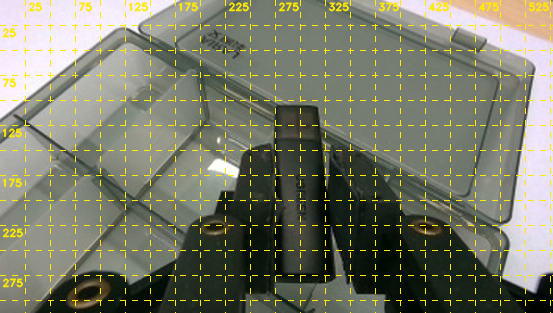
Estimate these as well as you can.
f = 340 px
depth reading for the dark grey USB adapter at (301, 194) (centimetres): 9.2
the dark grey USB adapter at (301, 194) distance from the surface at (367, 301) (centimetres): 8.7
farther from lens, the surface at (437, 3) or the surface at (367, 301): surface at (437, 3)
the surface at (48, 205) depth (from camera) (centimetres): 16.3
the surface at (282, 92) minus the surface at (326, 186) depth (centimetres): 10.4
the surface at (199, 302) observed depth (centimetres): 4.9
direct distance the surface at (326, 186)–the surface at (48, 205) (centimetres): 14.2
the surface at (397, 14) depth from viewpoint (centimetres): 23.4
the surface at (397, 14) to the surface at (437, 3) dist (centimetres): 4.5
